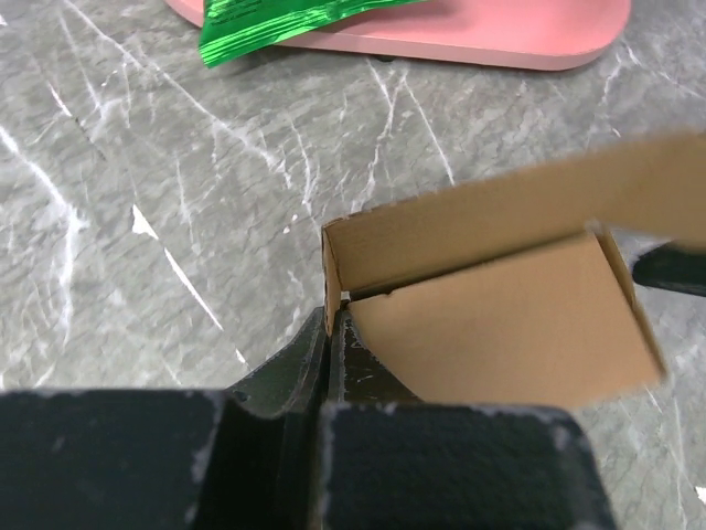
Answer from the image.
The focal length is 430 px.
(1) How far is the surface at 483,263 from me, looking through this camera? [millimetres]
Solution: Roughly 178 mm.
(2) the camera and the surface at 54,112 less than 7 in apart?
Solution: no
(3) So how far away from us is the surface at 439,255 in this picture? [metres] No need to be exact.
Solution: It's roughly 0.17 m from the lens.
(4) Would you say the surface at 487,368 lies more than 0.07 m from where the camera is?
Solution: yes
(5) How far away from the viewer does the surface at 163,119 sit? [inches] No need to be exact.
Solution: Approximately 12 in.
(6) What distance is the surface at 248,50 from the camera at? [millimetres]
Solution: Approximately 279 mm.
